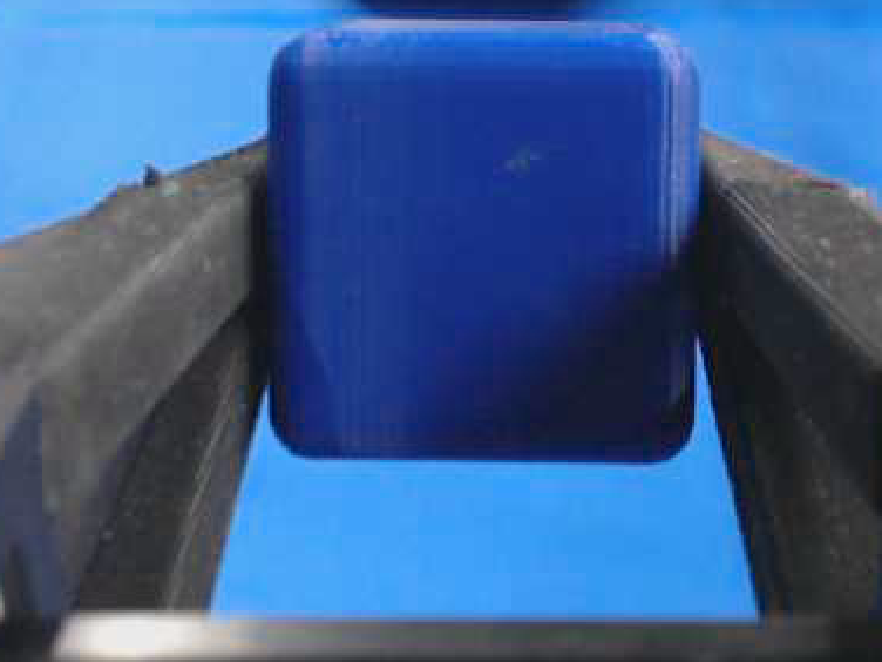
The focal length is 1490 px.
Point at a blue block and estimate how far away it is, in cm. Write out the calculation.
Position in the image: (484, 186)
Edges: (484, 22), (484, 458)
Span in the image = 458 - 22 = 436 px
True span: about 4.2 cm
Depth = focal length * true span / span in the image = 1490 * 4.2 / 436 = 14.4 cm
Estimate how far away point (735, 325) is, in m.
0.147
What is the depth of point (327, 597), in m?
0.424
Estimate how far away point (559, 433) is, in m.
0.144
